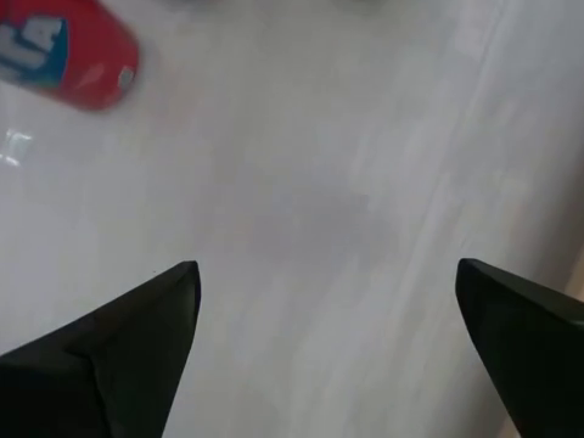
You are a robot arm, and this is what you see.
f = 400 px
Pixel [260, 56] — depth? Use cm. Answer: Estimated at 25.4cm.
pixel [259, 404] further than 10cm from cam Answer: yes
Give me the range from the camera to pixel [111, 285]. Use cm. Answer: It's about 26.6cm away.
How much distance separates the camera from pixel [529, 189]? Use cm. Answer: Depth: 24.6cm.
